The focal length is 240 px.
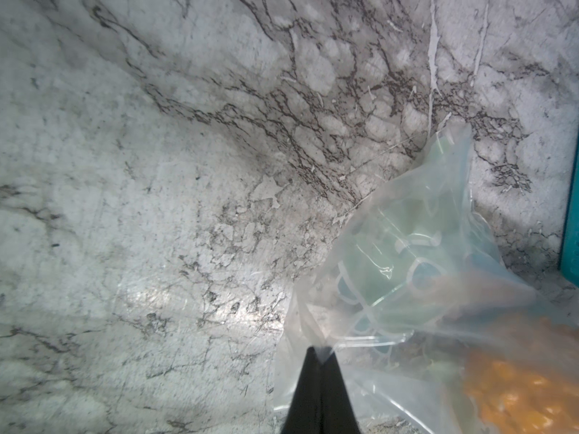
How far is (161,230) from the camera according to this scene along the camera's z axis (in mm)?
158

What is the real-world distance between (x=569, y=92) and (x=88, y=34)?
39.2 cm

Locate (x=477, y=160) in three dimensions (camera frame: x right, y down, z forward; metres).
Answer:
(0.174, -0.049, 0.207)

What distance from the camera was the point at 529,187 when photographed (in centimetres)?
23.0

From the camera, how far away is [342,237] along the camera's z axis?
190mm

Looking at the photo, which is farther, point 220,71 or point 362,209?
point 362,209

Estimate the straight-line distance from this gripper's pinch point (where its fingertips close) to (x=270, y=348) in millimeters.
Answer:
113

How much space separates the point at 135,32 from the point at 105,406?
0.213 meters

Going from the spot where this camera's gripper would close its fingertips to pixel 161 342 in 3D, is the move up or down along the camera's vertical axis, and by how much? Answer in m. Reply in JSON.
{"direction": "down", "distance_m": 0.028}

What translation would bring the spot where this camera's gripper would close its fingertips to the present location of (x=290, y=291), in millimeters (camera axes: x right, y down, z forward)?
(-9, 2, 94)

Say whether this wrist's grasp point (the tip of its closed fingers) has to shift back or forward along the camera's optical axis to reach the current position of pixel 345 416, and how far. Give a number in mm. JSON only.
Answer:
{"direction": "back", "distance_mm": 34}

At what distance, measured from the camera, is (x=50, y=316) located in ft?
0.504

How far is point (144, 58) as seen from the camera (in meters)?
0.138

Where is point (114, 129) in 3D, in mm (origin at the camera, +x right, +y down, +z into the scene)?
(-92, -44, 142)

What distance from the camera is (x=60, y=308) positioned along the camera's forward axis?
15.4 centimetres

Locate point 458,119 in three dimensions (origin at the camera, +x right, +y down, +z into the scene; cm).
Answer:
(14.5, -7.8, 19.3)

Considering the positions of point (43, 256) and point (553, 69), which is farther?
point (553, 69)

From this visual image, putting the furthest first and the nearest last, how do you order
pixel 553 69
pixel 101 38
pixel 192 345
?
pixel 553 69
pixel 192 345
pixel 101 38

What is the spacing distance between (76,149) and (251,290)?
4.91 inches

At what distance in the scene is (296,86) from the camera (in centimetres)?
15.8

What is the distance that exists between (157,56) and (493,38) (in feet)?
0.822

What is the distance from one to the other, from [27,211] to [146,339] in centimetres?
9.3

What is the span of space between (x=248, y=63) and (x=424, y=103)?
135 millimetres

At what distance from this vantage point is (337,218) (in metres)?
0.185

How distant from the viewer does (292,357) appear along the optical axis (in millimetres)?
194

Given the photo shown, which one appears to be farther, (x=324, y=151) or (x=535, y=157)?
(x=535, y=157)

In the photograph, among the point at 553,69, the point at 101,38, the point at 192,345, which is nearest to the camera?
the point at 101,38
